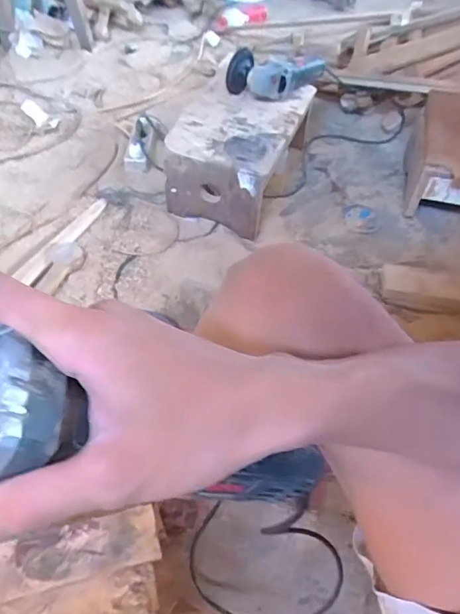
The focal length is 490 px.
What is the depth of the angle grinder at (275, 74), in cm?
113.6
